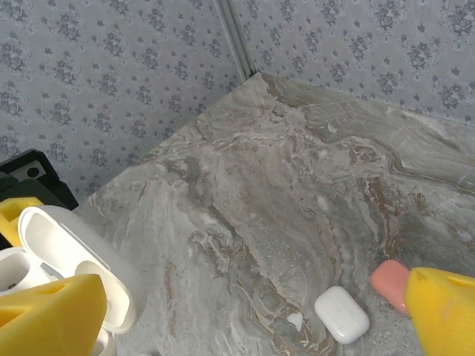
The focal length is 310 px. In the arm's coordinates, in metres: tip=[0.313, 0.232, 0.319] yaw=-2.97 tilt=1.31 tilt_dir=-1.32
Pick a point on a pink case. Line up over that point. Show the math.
Pink case: at (389, 278)
Going straight down, the gripper lands: below the picture
Gap right in the picture ≈ 0.085 m
Gap up in the picture ≈ 0.132 m
Picture right, in the arm's axes = (cos(yaw), sin(yaw)) = (cos(-2.97), sin(-2.97)) = (-0.985, -0.171)
Picture up, in the arm's axes = (-sin(yaw), cos(yaw)) = (0.171, -0.985)
Move = gap right · picture right + gap up · picture up = 0.085 · (-0.985, -0.171) + 0.132 · (0.171, -0.985) = (-0.061, -0.145) m
Goal = tip + move = (0.313, 0.232) + (-0.061, -0.145) = (0.252, 0.087) m
Length of the move = √((-0.061)² + (-0.145)²) = 0.157 m
Lined up already (within 0.02 m)? 0.157 ≥ 0.02, so no
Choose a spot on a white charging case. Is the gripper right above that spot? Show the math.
White charging case: at (61, 248)
Going straight down, the gripper lands: below the picture
Gap right in the picture ≈ -0.070 m
Gap up in the picture ≈ 0.017 m
Picture right, in the arm's axes = (cos(yaw), sin(yaw)) = (cos(-2.97), sin(-2.97)) = (-0.985, -0.171)
Picture up, in the arm's axes = (-sin(yaw), cos(yaw)) = (0.171, -0.985)
Move = gap right · picture right + gap up · picture up = -0.070 · (-0.985, -0.171) + 0.017 · (0.171, -0.985) = (0.072, -0.005) m
Goal = tip + move = (0.313, 0.232) + (0.072, -0.005) = (0.385, 0.227) m
Length of the move = √(0.072² + (-0.005)²) = 0.072 m
Lined up (within 0.02 m)? 0.072 ≥ 0.02, so no
